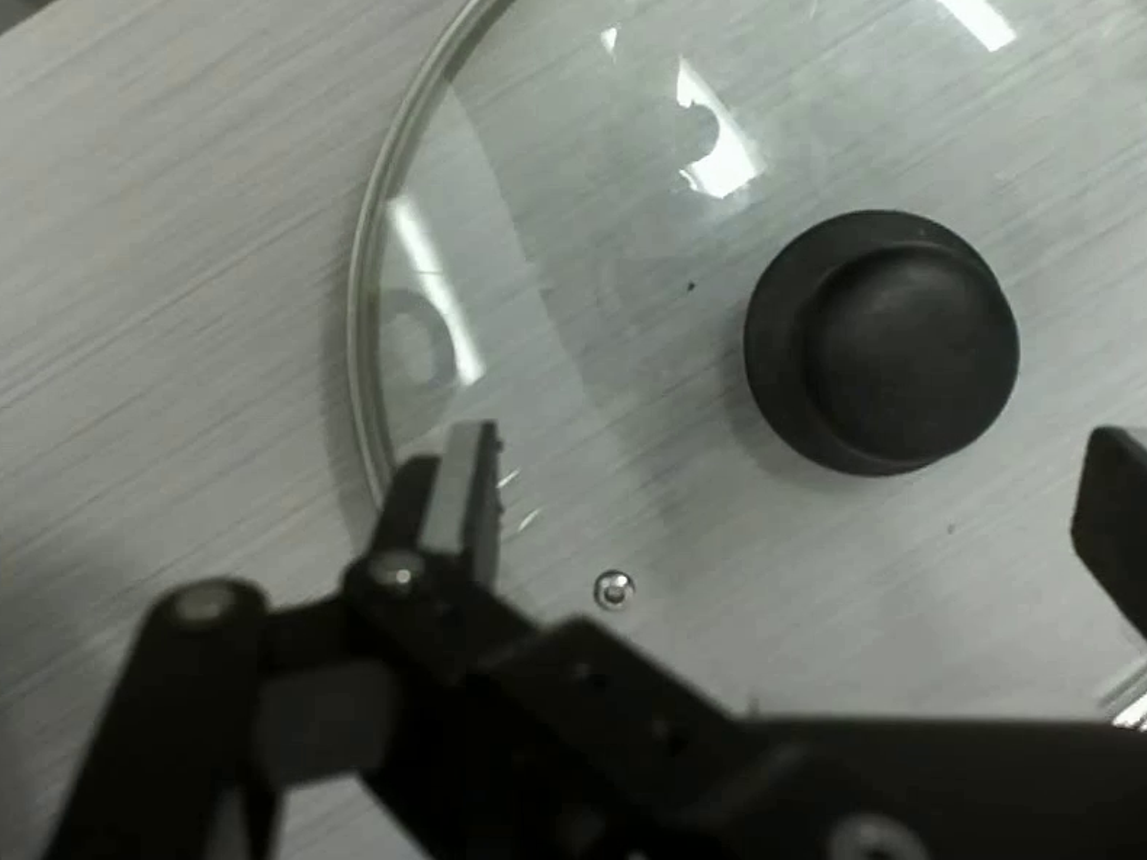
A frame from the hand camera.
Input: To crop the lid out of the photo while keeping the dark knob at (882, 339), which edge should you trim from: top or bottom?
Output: Top.
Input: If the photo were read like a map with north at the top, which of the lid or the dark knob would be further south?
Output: The dark knob.
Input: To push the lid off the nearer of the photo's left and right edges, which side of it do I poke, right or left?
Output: Left.
